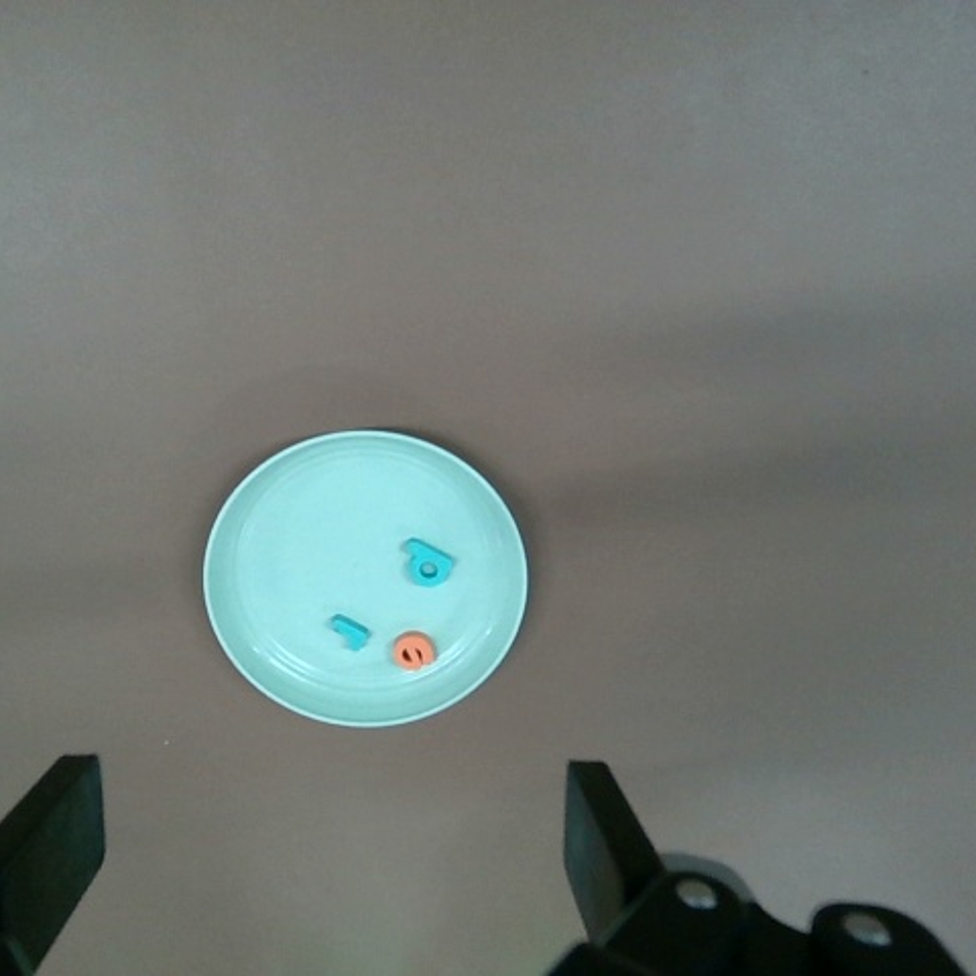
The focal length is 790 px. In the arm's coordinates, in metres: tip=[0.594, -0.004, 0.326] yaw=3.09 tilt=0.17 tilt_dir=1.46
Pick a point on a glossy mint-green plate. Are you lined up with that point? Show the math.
Glossy mint-green plate: at (310, 537)
Where the gripper would land: (374, 440)
Gap right in the picture ~ -0.042 m
Gap up in the picture ~ -0.064 m
Picture right, in the arm's axes = (cos(yaw), sin(yaw)) = (cos(3.09), sin(3.09)) = (-0.999, 0.052)
Picture up, in the arm's axes = (-sin(yaw), cos(yaw)) = (-0.052, -0.999)
Move = gap right * picture right + gap up * picture up = -0.042 * (-0.999, 0.052) + (-0.064) * (-0.052, -0.999) = (0.045, 0.062) m
New position = tip + move = (0.594, -0.004) + (0.045, 0.062) = (0.639, 0.058) m
Length of the move = sqrt(0.045**2 + 0.062**2) = 0.077 m
Lined up (within 0.02 m)? 0.077 >= 0.02, so no
